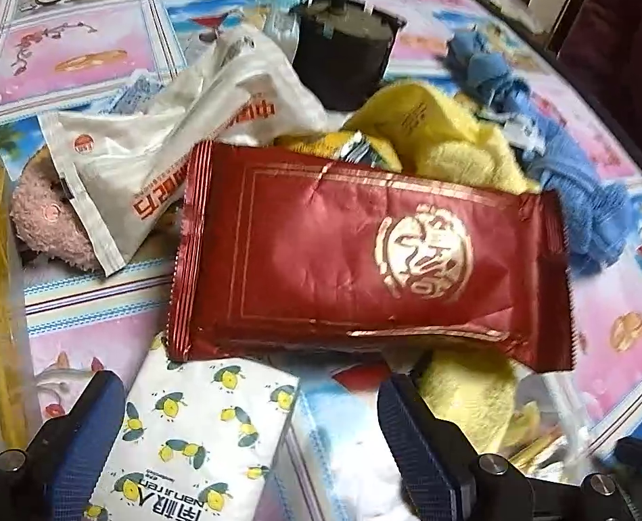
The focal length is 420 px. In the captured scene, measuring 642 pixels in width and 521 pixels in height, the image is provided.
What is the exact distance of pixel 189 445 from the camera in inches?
4.53

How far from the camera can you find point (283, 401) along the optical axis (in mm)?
132

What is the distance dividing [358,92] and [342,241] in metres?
0.141

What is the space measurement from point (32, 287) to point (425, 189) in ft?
0.550

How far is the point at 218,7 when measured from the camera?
310mm

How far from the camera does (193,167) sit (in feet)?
0.495

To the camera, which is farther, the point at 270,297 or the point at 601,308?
the point at 601,308

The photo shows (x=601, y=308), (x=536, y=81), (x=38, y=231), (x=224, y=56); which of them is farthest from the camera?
(x=536, y=81)

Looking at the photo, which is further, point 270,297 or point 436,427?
point 270,297

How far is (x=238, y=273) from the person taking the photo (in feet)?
0.441

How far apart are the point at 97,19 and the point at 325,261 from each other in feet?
1.007

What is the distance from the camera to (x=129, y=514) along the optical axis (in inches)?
3.84

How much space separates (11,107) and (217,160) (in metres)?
0.176

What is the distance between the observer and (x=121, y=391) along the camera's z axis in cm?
10.1

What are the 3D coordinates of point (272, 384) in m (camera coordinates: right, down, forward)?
(-0.015, 0.041, 0.134)

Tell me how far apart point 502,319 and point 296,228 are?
0.086 meters

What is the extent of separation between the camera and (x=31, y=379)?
12.4cm

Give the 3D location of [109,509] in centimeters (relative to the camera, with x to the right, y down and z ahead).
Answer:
(-6.0, 7.5, 9.7)

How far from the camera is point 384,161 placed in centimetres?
18.8

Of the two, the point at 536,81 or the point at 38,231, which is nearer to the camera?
the point at 38,231

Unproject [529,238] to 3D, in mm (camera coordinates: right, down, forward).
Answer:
(90, -10, 163)

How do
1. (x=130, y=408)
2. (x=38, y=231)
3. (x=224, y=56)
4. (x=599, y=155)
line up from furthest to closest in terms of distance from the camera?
(x=599, y=155) > (x=224, y=56) > (x=38, y=231) > (x=130, y=408)

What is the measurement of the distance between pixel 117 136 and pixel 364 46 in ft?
0.468
